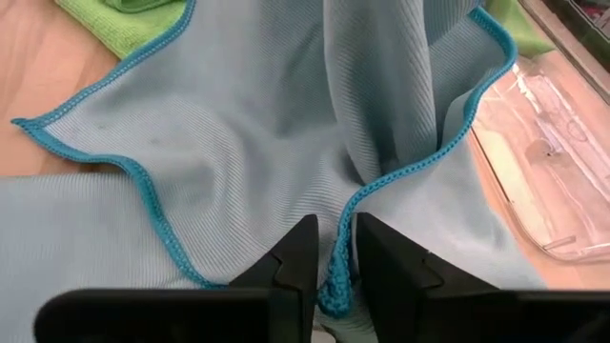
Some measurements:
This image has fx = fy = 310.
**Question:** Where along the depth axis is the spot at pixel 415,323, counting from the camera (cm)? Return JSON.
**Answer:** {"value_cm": 6.6}

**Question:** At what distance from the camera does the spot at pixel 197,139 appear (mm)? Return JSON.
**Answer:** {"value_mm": 153}

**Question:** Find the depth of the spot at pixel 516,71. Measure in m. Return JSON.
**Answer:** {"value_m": 0.324}

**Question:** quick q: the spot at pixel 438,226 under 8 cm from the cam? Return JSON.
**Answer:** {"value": false}

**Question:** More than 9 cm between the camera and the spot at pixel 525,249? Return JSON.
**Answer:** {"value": true}

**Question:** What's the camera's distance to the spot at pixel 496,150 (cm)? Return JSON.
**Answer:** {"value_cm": 24.1}

